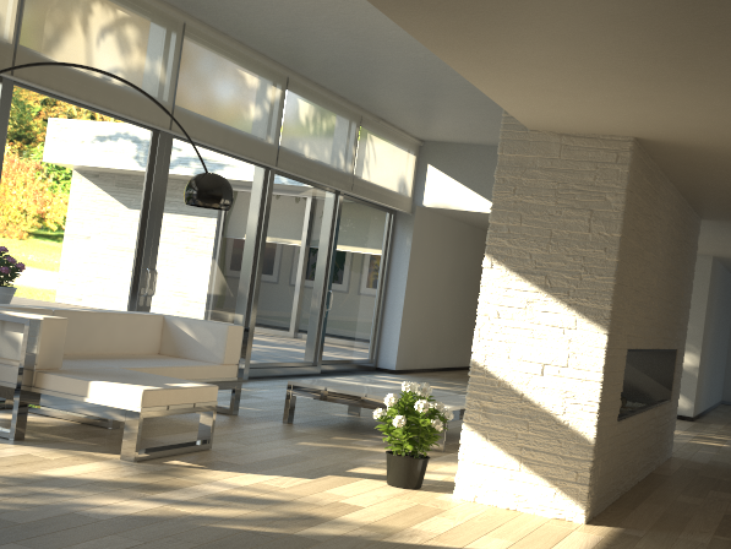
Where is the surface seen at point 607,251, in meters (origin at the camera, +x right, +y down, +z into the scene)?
(1.22, -0.11, 5.44)

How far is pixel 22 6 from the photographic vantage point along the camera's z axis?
7.07m

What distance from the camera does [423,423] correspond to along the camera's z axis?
5758 millimetres

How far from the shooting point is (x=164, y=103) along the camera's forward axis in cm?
867

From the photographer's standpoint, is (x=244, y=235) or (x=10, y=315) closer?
(x=10, y=315)

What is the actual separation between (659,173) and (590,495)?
2037 mm

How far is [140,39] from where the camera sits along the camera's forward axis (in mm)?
8280

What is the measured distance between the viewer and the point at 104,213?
823 centimetres

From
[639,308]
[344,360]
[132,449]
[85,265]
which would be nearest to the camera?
[132,449]

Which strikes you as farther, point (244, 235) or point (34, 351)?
point (244, 235)

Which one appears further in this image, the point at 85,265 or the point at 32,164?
the point at 85,265

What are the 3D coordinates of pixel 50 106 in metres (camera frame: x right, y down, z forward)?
(-2.17, -1.16, 7.53)

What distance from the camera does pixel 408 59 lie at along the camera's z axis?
940cm

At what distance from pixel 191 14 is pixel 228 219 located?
198 centimetres

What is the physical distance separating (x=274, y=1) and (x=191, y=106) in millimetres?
1398

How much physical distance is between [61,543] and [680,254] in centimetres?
531

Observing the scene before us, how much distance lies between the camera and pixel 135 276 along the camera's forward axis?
8.68m

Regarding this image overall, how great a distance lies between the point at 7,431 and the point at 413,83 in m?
5.90

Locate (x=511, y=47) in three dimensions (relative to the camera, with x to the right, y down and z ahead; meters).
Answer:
(0.53, -0.82, 3.92)

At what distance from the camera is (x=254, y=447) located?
649cm

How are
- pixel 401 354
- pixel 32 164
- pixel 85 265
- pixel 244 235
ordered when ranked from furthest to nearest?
1. pixel 401 354
2. pixel 244 235
3. pixel 85 265
4. pixel 32 164

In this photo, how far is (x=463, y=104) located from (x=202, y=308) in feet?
11.6

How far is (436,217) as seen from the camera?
14.8 m
